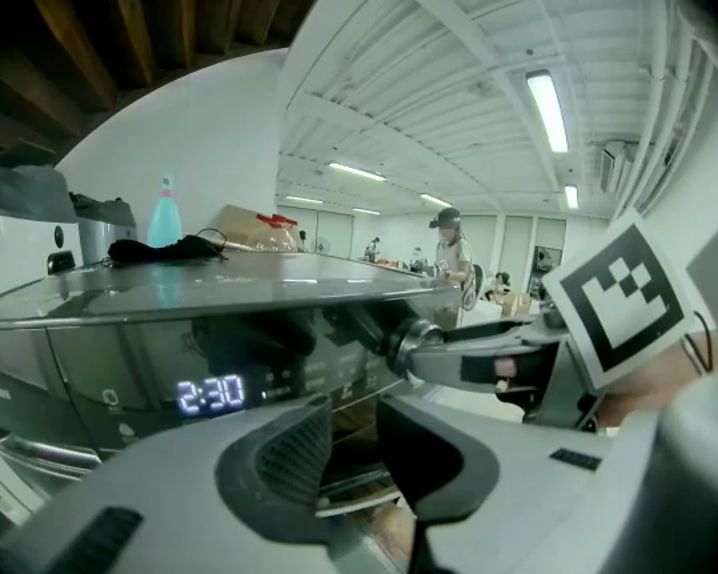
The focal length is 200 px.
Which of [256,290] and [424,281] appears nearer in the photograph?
[256,290]

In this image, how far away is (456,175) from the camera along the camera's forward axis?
359.1cm

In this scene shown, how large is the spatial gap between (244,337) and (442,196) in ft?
19.528

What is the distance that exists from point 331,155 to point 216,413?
14.270 feet

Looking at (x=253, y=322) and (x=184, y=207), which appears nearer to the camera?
(x=253, y=322)

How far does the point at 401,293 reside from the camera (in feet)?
0.587

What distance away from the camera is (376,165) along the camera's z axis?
386.9 cm

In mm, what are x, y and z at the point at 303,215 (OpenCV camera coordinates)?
(-1750, -2285, 6061)

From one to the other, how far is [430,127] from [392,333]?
10.600ft

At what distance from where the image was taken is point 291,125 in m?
2.494

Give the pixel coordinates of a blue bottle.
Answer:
(164, 223)

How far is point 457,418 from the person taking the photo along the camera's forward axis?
7.2 centimetres

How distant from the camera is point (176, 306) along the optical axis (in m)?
0.083

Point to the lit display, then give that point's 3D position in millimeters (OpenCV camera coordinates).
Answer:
(209, 394), at (-88, 63, 93)

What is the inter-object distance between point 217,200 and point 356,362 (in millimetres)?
1578

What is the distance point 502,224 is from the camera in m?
4.906

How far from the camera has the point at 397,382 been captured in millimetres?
191

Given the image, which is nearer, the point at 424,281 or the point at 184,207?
the point at 424,281

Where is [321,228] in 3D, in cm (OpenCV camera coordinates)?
(-115.0, -183.0, 608.7)
